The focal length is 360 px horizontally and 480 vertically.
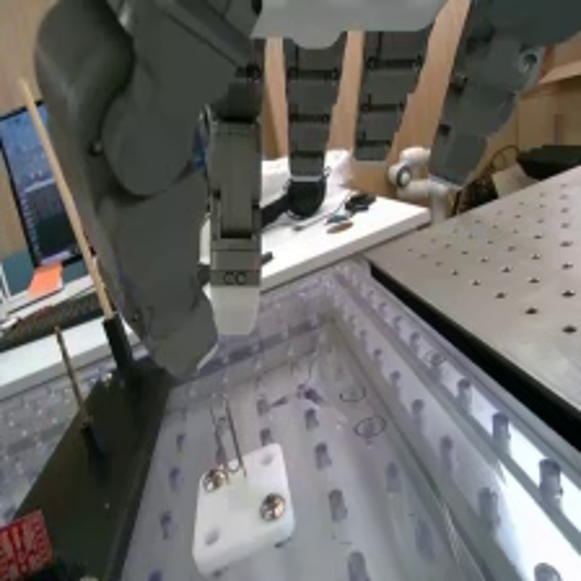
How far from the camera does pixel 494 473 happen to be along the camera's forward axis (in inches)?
5.29

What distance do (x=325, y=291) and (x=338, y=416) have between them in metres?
0.152

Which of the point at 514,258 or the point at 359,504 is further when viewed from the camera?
the point at 514,258

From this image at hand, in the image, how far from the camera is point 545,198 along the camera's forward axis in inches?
13.96

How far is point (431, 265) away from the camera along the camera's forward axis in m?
0.304

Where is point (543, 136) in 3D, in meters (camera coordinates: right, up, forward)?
(1.934, 0.897, 2.735)

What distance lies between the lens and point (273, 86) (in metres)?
2.440

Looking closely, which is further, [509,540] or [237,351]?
[237,351]

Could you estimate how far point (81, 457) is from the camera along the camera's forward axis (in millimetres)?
209

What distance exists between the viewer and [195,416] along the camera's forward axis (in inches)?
8.87

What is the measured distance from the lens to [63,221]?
94.5 cm

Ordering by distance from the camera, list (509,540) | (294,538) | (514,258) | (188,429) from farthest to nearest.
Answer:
1. (514,258)
2. (188,429)
3. (294,538)
4. (509,540)

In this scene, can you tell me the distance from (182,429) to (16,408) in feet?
0.710

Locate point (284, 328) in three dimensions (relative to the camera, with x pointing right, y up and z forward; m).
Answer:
(-0.008, -0.024, 0.293)

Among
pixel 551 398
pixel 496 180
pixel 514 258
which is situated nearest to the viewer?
pixel 551 398

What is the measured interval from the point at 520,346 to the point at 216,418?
0.173m

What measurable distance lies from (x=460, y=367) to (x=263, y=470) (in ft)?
0.360

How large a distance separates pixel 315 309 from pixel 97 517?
190 millimetres

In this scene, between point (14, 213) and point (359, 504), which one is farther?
point (14, 213)

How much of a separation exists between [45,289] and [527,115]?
330.5 centimetres

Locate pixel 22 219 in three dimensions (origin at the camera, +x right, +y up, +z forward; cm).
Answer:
(-72.7, 14.1, 94.1)

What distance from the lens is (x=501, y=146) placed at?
286.3cm

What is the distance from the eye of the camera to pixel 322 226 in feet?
2.698
